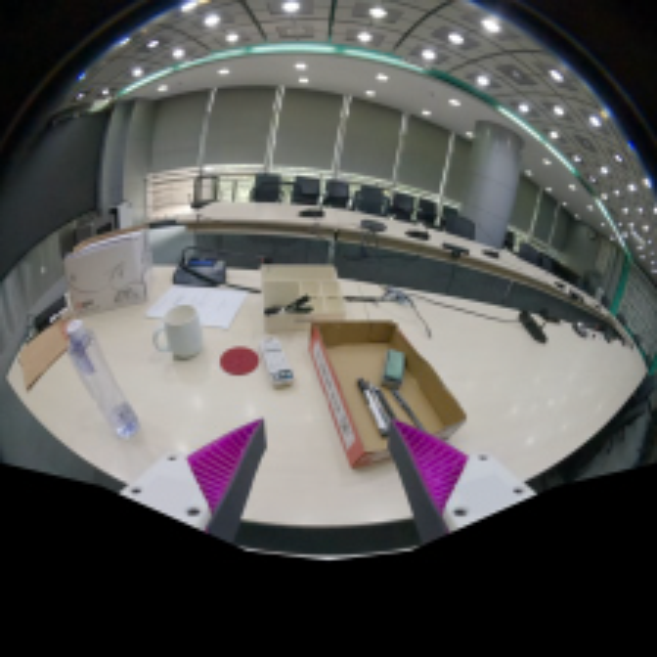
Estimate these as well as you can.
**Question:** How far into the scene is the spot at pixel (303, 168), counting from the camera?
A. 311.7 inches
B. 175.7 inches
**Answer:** B

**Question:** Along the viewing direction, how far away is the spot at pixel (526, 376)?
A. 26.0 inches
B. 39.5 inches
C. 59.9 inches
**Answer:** A

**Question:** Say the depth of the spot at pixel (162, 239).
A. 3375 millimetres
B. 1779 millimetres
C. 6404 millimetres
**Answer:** A

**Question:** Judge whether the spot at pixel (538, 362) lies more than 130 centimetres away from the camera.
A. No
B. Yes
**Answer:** A

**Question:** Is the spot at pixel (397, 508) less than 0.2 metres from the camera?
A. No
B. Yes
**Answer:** A

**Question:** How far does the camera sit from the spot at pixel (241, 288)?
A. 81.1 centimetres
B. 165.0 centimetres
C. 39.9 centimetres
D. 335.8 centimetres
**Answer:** A

